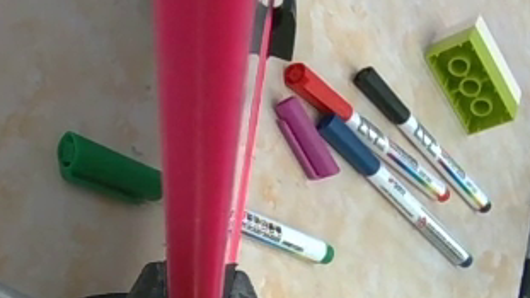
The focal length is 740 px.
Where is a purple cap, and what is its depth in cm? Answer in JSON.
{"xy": [299, 130], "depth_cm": 33.8}
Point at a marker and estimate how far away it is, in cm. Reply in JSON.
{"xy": [304, 82], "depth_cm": 34.6}
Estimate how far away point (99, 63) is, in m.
0.264
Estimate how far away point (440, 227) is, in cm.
40.8
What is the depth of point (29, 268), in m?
0.221
